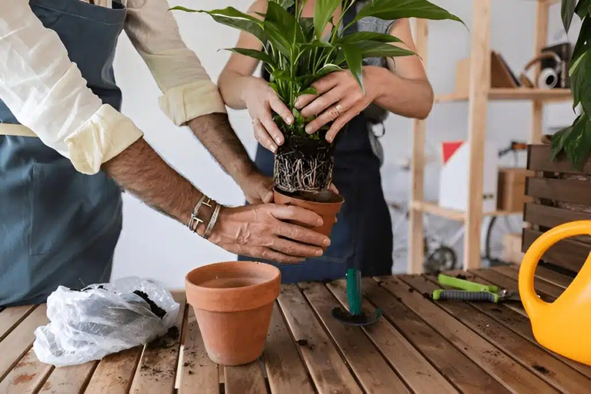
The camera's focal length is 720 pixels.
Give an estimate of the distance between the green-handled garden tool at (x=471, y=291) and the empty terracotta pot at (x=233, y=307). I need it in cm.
~50.1cm
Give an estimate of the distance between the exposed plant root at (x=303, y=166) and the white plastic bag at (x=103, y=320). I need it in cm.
~42.3cm
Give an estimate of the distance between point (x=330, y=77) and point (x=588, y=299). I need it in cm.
~55.5cm
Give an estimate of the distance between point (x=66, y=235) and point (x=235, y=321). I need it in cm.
~57.1cm
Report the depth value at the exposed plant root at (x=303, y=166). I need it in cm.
~125.7cm
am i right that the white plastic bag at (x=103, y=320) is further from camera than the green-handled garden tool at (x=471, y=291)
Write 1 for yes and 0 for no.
0
